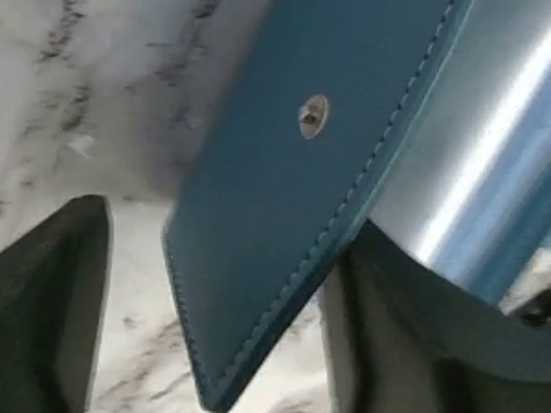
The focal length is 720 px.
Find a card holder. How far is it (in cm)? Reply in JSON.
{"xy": [388, 59], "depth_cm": 12.0}
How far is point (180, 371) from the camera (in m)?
0.231
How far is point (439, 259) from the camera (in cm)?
15.6
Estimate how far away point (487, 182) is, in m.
0.150
